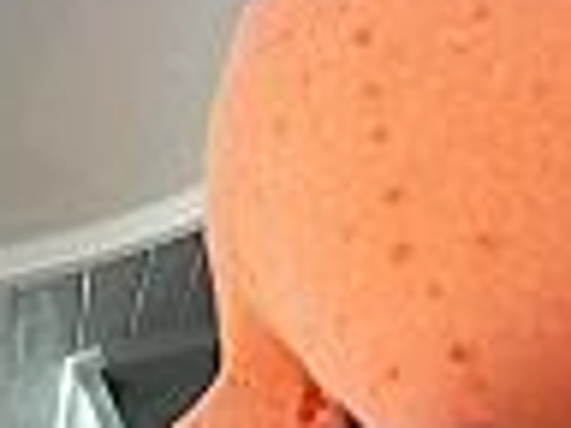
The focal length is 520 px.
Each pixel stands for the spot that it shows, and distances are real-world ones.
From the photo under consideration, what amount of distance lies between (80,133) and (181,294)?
0.627m

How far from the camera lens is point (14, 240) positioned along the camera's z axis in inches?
9.30

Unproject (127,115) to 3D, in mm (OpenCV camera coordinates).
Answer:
(-68, -43, 229)

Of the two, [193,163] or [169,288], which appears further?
[169,288]

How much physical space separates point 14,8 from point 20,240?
0.100 metres

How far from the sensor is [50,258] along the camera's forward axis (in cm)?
23.8

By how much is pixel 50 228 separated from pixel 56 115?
0.054 m

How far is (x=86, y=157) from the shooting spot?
23.1 centimetres

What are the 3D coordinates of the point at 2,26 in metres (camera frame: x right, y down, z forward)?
(-0.103, -0.069, 0.193)

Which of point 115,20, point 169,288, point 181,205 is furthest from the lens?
point 169,288

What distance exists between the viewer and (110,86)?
219 millimetres

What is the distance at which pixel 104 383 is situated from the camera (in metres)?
0.794

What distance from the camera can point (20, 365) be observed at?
2.393 feet

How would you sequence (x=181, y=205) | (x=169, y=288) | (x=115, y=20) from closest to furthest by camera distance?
(x=115, y=20) → (x=181, y=205) → (x=169, y=288)

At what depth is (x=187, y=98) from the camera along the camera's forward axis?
0.770 feet

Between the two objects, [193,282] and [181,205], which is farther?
[193,282]

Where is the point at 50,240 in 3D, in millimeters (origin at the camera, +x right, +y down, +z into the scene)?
(-106, 12, 241)

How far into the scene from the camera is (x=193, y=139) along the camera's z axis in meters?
0.247

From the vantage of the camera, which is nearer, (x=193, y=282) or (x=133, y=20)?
(x=133, y=20)

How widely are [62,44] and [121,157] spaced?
54 millimetres

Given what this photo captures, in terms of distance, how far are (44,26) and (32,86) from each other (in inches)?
0.95

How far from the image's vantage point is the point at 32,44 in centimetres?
20.0

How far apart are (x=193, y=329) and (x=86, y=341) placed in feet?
0.620
